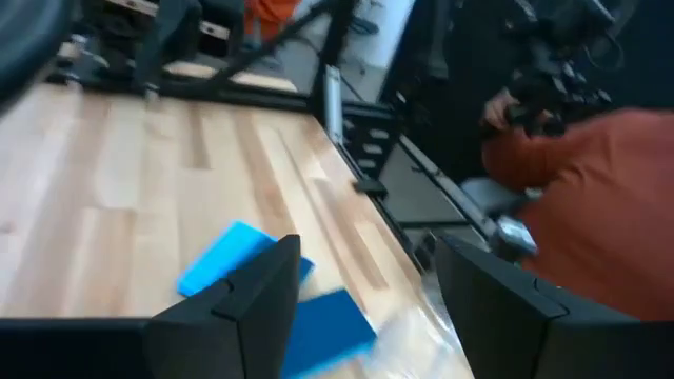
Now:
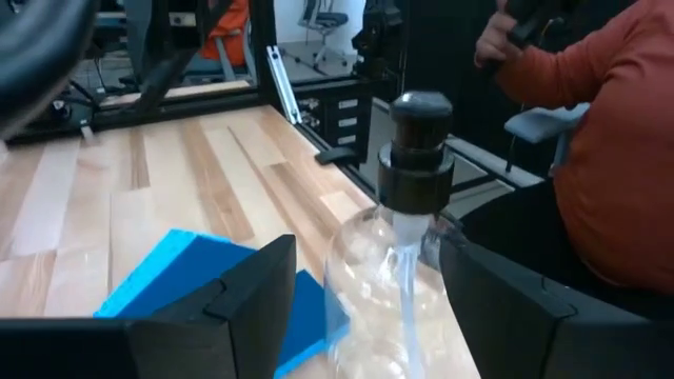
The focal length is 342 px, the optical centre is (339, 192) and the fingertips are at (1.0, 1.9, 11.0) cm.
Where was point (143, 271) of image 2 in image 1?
[216, 254]
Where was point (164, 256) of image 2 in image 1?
[234, 246]
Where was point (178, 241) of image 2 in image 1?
[244, 235]
